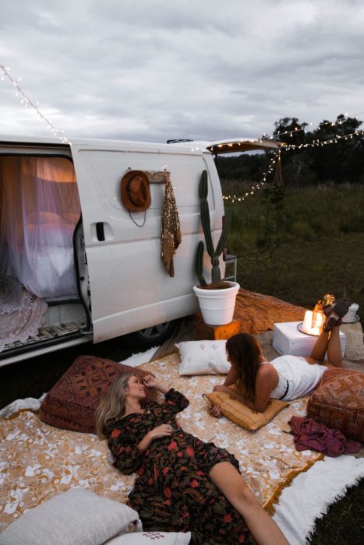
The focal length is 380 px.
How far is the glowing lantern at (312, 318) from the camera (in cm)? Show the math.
Opposite edges: (320, 300), (309, 335)
Actual span ≈ 38.9 cm
Apparent span = √((320 − 309)² + (335 − 300)²) = 37 px
Distance = focal length × actual span ÷ apparent span = 380 × 38.9 ÷ 37 = 399.5 cm
